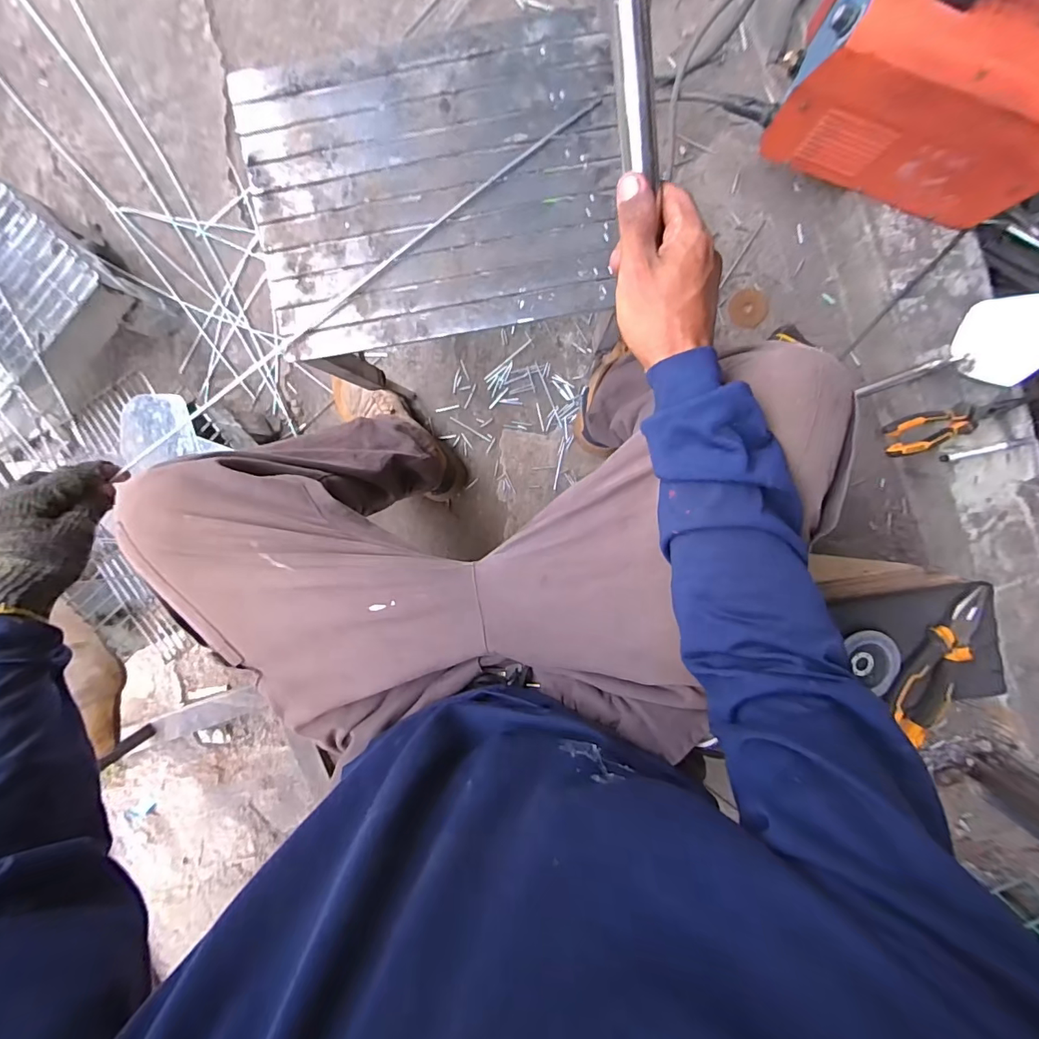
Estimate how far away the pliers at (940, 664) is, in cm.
53.1
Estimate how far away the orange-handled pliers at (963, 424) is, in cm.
70.2
